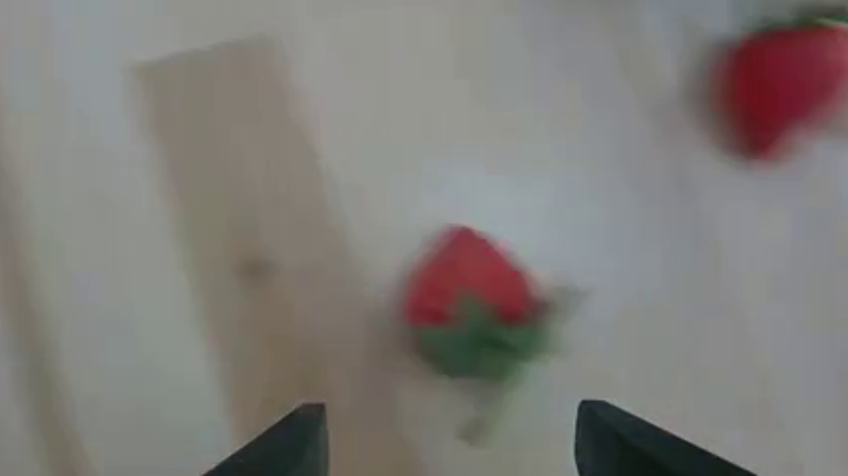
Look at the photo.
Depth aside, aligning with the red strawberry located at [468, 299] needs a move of 0.5 cm to the right and 1.2 cm up.
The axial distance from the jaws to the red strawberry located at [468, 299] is 2.9 cm.
